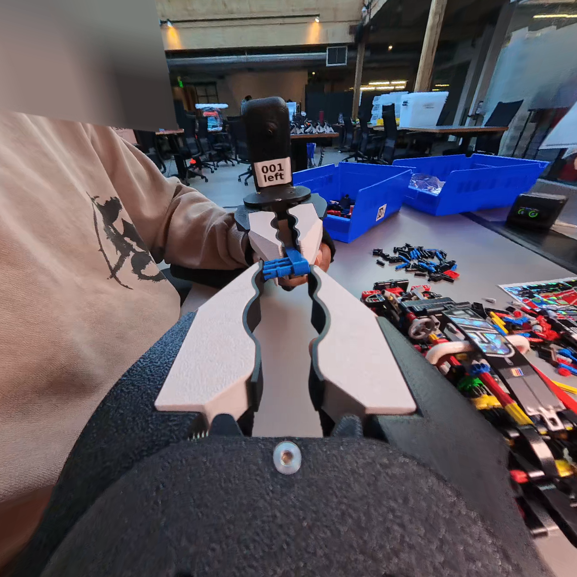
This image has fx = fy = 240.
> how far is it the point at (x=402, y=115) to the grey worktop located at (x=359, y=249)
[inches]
169.2
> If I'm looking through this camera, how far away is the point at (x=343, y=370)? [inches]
2.8
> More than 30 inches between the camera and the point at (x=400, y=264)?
No
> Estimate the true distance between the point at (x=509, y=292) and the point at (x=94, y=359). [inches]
18.9
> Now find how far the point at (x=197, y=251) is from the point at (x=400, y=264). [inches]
12.6
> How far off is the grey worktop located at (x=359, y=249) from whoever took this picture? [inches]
17.9
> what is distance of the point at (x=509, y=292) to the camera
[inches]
13.0
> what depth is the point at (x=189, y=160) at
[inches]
190.3
